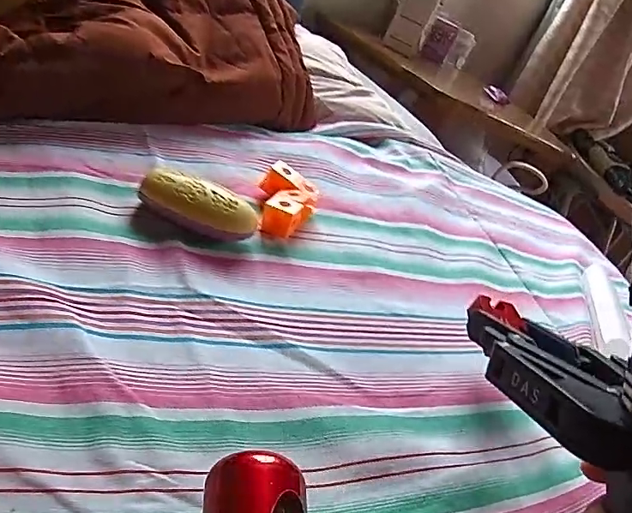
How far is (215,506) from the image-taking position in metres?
0.106

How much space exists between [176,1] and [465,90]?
81.1 cm

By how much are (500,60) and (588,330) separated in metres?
1.434

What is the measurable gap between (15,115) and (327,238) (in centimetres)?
24.5

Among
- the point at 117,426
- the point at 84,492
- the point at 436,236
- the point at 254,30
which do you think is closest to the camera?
the point at 84,492

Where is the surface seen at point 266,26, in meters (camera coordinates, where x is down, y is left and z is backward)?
(-0.241, 0.043, -0.509)

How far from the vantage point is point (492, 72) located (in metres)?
1.637

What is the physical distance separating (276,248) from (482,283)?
187 millimetres

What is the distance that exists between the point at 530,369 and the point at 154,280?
0.187 metres

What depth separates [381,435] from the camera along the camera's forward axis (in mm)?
240

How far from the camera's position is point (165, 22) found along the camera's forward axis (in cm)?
44.0

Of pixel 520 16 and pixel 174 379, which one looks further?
pixel 520 16

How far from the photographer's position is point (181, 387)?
216 millimetres

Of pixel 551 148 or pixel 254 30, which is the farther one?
pixel 551 148

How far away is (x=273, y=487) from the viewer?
10.9 cm

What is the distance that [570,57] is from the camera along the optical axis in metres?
1.454

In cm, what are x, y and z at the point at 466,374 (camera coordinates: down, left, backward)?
(7.0, -9.6, -31.7)

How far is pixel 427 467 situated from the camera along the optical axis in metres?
0.237

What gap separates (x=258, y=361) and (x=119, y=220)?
12.4 centimetres

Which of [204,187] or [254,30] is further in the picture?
[254,30]

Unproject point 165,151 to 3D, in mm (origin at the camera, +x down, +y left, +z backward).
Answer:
(-83, 109, -382)

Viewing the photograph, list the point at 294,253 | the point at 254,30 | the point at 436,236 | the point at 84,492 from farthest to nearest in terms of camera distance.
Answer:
1. the point at 254,30
2. the point at 436,236
3. the point at 294,253
4. the point at 84,492

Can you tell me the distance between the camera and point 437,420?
0.270 metres
